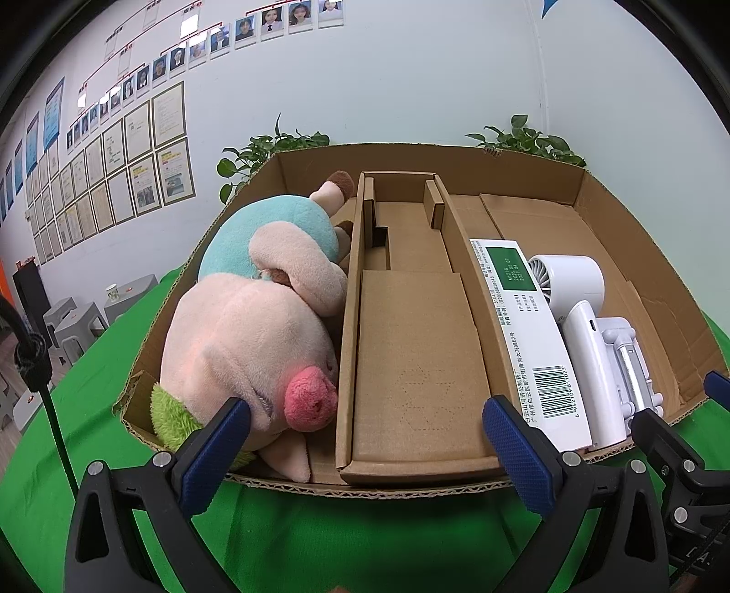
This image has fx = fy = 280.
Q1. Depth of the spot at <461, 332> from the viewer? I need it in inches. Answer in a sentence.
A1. The spot at <461, 332> is at a depth of 6.2 inches.

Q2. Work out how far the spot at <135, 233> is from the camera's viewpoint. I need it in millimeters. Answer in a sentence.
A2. Measured from the camera, the spot at <135, 233> is 1317 millimeters away.

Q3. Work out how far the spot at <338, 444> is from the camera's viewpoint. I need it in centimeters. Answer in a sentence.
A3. The z-distance from the camera to the spot at <338, 444> is 10.4 centimeters.

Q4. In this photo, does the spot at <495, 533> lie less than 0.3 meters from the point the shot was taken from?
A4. yep

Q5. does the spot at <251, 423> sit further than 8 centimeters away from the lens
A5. yep

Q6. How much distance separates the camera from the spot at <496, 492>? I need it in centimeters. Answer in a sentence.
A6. The spot at <496, 492> lies at roughly 12.9 centimeters from the camera.

